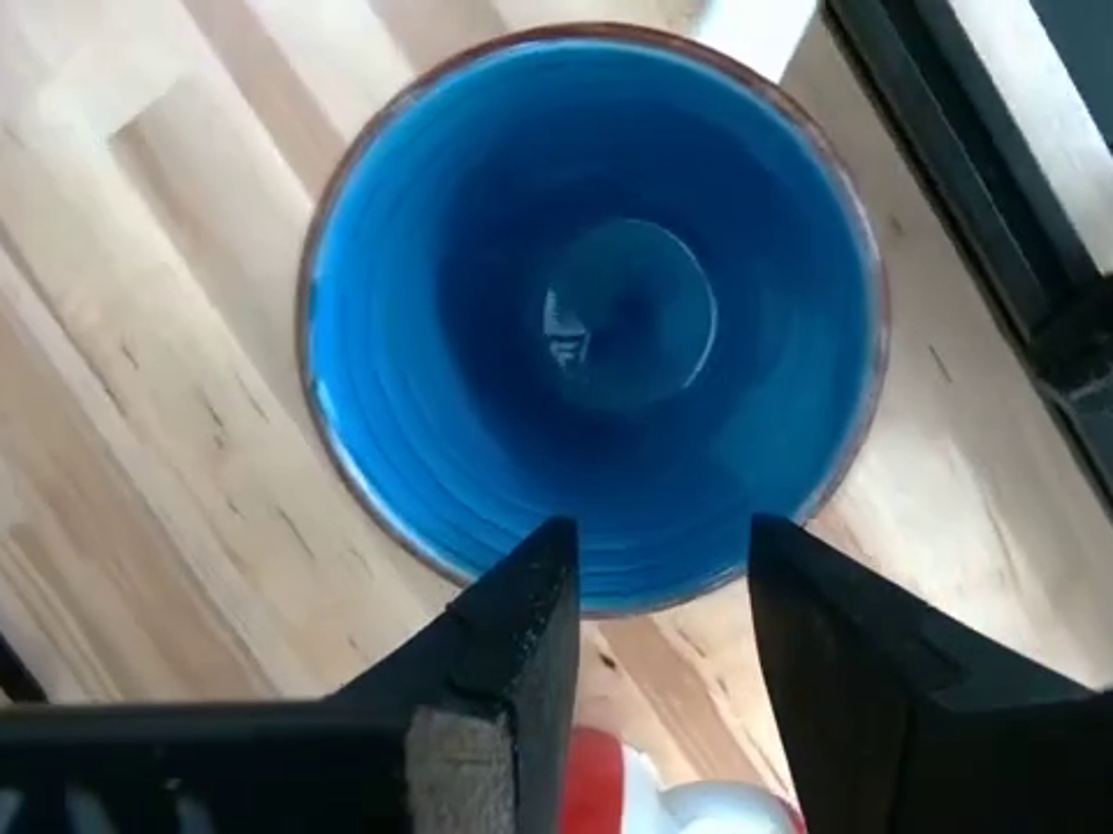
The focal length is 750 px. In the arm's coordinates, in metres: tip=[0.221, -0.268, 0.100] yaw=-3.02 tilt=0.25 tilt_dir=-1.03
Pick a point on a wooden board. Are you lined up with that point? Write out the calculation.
Wooden board: at (91, 140)
Going straight down, the gripper lands at: (672, 519)
Error right in the picture ≈ -0.170 m
Error up in the picture ≈ 0.084 m
Picture right, in the arm's axes = (cos(yaw), sin(yaw)) = (cos(-3.02), sin(-3.02)) = (-0.993, -0.121)
Picture up, in the arm's axes = (-sin(yaw), cos(yaw)) = (0.121, -0.993)
Move = error right × picture right + error up × picture up = -0.170 × (-0.993, -0.121) + 0.084 × (0.121, -0.993) = (0.179, -0.063) m
New position = tip + move = (0.221, -0.268) + (0.179, -0.063) = (0.400, -0.331) m
Length of the move = √(0.179² + (-0.063)²) = 0.190 m
Lined up (within 0.02 m)? 0.190 ≥ 0.02, so no
